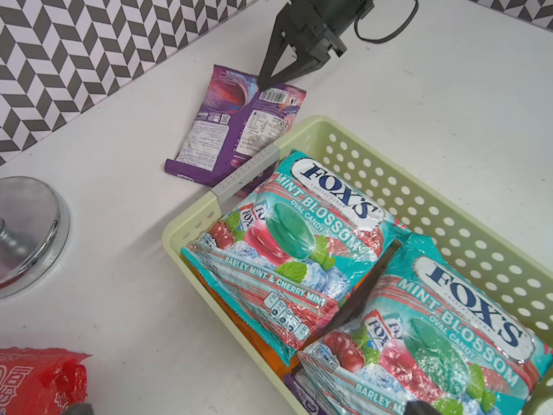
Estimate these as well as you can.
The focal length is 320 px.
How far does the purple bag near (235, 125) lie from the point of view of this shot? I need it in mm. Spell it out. four hundred sixty-two millimetres
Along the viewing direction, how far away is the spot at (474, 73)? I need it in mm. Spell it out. five hundred fifty-seven millimetres
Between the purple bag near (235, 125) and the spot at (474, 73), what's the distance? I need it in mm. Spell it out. three hundred seventy-five millimetres
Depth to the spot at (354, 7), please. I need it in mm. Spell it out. three hundred eighty-five millimetres
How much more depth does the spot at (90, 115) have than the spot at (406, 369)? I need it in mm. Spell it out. two hundred thirty-nine millimetres
